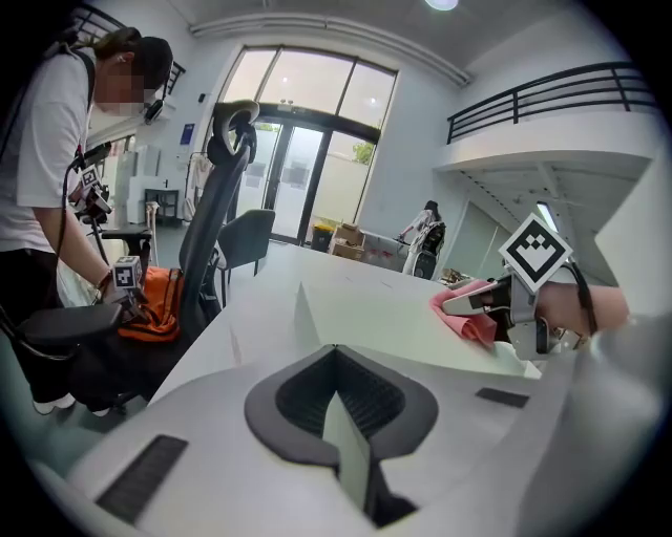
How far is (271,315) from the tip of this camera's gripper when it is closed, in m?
0.147

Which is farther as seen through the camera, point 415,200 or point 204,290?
point 415,200

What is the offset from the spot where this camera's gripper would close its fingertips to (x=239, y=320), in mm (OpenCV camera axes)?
(-133, 16, 78)

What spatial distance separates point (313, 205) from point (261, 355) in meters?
3.205

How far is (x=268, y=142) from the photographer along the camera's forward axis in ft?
8.094

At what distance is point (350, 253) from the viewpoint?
2.415 m

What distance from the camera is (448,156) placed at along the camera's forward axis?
7.100 feet

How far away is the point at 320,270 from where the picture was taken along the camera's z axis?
1.392 ft

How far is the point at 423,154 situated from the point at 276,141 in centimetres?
289.4

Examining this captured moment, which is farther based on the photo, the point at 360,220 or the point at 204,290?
the point at 360,220

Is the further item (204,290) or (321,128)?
(321,128)

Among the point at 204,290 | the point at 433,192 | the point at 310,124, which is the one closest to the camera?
the point at 204,290

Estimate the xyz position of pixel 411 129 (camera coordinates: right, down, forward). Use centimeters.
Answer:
(150.3, -273.2, 233.6)

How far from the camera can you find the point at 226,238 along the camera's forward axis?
0.800 metres

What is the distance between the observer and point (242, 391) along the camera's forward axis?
11.0 cm

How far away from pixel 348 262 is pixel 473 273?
16.671 ft

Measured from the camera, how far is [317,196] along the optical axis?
2.997 m

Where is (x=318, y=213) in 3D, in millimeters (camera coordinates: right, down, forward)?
(-317, -1126, 3122)

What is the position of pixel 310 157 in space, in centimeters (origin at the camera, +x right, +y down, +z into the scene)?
(-46.4, -215.2, 269.6)

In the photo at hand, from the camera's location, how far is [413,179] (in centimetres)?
270.0

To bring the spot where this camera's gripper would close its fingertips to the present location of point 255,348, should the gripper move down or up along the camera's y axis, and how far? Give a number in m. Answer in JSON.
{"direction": "down", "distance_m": 0.038}

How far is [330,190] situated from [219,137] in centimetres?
302.9

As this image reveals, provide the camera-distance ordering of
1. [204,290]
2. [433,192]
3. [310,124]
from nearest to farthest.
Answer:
[204,290] < [310,124] < [433,192]

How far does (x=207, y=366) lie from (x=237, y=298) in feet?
0.403

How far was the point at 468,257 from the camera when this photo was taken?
139.24 inches

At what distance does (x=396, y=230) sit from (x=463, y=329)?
124.70 inches

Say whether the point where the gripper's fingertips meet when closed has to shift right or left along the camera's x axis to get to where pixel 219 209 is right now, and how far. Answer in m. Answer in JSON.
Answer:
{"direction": "left", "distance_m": 0.221}
